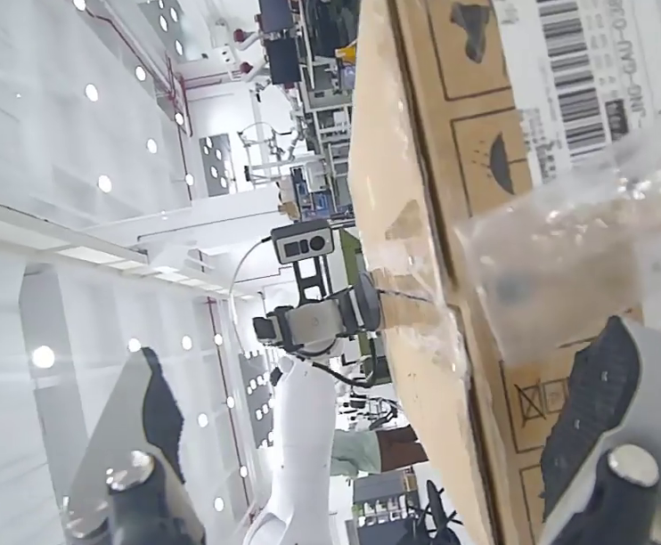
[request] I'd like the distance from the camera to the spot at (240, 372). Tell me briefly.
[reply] The distance from the camera to the spot at (240, 372) is 7.336 metres.
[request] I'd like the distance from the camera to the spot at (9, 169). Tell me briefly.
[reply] The distance from the camera to the spot at (9, 169) is 4.666 metres.
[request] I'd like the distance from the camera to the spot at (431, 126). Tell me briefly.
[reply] The distance from the camera to the spot at (431, 126) is 0.130 metres.
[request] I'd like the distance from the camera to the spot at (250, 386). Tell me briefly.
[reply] The distance from the camera to the spot at (250, 386) is 7.278 metres.
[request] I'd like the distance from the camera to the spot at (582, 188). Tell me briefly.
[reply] The distance from the camera to the spot at (582, 188) is 0.123 metres.
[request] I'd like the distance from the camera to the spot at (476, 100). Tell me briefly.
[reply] The distance from the camera to the spot at (476, 100) is 0.130 metres.
